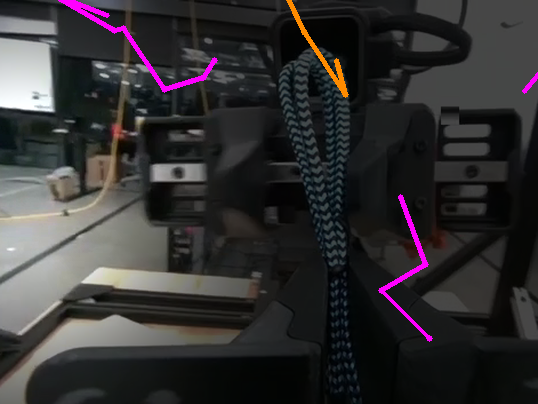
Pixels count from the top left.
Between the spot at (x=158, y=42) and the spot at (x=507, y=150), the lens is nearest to the spot at (x=507, y=150).
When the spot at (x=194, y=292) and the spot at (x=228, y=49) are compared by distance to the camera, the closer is the spot at (x=194, y=292).
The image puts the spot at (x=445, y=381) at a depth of 4.0cm.
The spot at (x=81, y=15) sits 424.1cm from the camera.
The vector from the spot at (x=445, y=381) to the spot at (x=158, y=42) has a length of 473.9cm.
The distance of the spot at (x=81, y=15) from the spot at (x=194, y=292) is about 458.9cm.
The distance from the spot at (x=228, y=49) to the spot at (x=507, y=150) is 447.3cm.
